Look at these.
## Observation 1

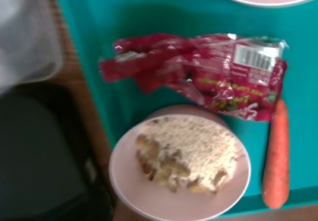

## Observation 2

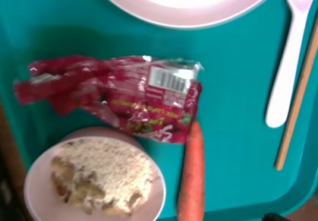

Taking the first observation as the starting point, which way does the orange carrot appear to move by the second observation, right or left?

left

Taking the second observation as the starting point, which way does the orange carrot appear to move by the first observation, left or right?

right

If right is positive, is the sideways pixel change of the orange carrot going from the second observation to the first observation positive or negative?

positive

